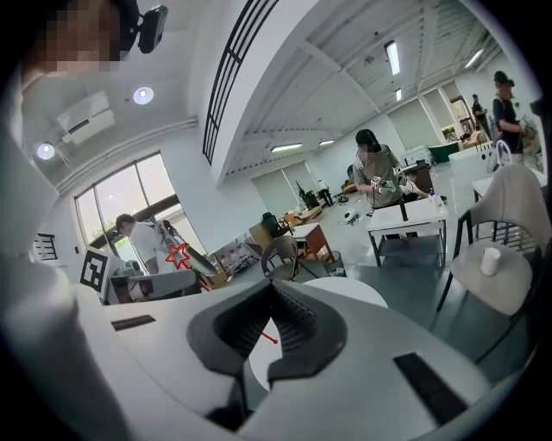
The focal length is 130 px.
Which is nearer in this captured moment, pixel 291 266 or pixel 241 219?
pixel 291 266

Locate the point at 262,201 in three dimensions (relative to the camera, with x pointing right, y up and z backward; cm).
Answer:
(-44.4, 54.9, -474.6)

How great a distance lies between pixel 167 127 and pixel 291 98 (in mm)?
3946

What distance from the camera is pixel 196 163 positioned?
3.741m

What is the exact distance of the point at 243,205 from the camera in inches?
170.22

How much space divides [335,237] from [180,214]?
4442mm

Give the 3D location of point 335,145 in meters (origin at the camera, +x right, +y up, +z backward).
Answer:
(2.656, 3.075, -4.912)

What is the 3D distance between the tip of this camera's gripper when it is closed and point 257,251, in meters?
1.757

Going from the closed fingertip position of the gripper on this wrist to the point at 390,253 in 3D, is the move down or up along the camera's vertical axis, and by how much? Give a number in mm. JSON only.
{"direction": "down", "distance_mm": 322}

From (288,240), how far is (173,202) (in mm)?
3961

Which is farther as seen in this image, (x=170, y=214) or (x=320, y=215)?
(x=320, y=215)

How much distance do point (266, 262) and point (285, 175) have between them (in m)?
4.505

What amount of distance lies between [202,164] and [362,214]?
5.094 m

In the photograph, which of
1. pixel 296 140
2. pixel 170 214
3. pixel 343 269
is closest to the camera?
pixel 343 269

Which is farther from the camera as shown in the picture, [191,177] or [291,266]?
[191,177]

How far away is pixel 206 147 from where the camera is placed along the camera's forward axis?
3522 millimetres

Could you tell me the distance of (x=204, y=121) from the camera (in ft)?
9.821

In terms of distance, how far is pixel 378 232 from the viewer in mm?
991

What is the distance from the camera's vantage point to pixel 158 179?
329.6cm

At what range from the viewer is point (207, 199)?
3.808 metres

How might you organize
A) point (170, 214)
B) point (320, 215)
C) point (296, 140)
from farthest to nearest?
point (320, 215) > point (296, 140) > point (170, 214)

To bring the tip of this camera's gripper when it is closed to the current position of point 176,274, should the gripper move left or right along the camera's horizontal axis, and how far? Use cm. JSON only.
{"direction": "left", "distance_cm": 13.9}

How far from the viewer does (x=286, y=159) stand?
5.517m

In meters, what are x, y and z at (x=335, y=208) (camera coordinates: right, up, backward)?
(2.382, 0.309, -4.761)

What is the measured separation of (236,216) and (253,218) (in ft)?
1.847

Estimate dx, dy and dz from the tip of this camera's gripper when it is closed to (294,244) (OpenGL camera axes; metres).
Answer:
(0.217, -0.246, -1.237)

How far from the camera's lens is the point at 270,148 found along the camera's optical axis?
3.847m
